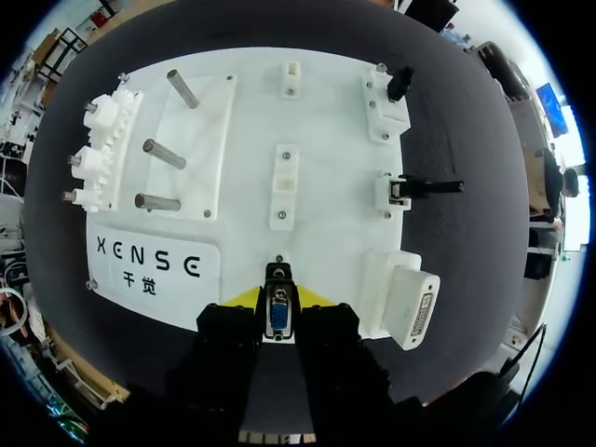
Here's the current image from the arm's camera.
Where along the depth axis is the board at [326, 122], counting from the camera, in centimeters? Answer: Estimated at 13.4 centimeters.
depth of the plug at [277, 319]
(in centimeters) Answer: The depth is 8.8 centimeters.
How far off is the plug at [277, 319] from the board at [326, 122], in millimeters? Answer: The distance is about 135 millimeters.
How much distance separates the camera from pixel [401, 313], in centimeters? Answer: Around 8.7 centimeters.
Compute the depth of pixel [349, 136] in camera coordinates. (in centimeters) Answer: 13.5 centimeters, roughly.
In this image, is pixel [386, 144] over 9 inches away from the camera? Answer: Nope.
